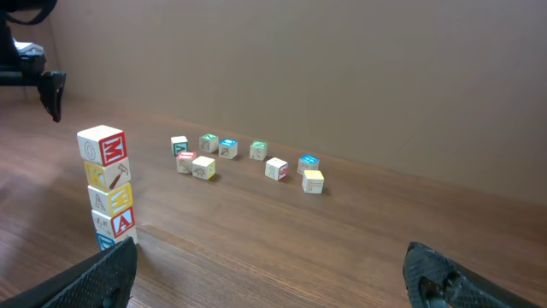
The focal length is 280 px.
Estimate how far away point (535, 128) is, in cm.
48.1
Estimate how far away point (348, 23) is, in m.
0.535
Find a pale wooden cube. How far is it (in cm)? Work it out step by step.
Pixel: (203, 170)
Edge pixels: (192, 167), (214, 167)
Size in the image = 214 - 192 = 22 px
True size ≈ 3.9 cm
Distance from the camera = focal length · true size / size in the image = 280 · 3.9 / 22 = 49.6 cm
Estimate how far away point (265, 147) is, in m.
0.588
